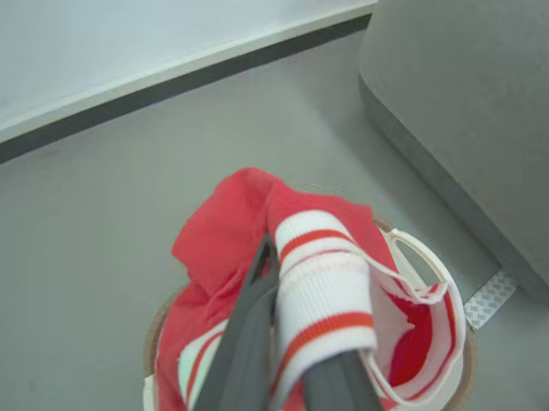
Tell me how far it is between the point at column 451, row 21 and the point at column 425, row 221.
[A] 17 centimetres
[B] 30 centimetres
[B]
Give me the depth of the point at column 492, row 222.
[A] 40 centimetres
[B] 85 centimetres
[A]
Give the depth of the point at column 499, row 390 relative to the camera.
[A] 38 centimetres
[B] 24 centimetres
[A]
